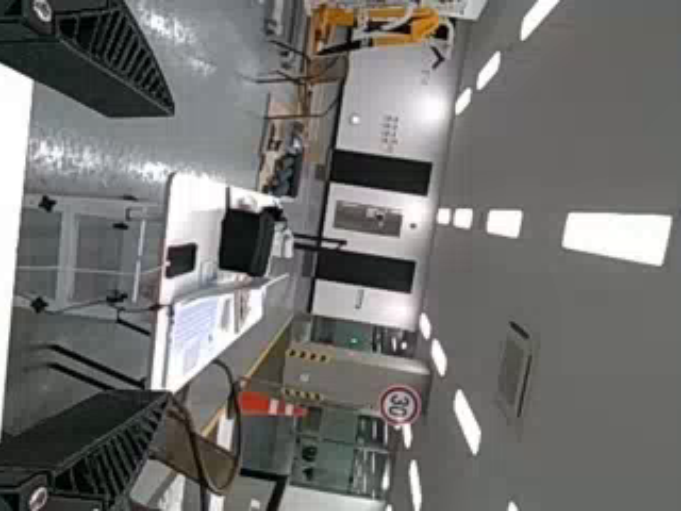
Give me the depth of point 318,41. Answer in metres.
5.64 meters
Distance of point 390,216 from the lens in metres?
9.19 meters
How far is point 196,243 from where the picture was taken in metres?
1.30 meters
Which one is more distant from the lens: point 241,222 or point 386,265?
point 386,265
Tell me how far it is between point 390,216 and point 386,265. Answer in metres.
0.99 meters
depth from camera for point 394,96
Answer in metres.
8.84 meters
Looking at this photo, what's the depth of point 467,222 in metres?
6.62 meters
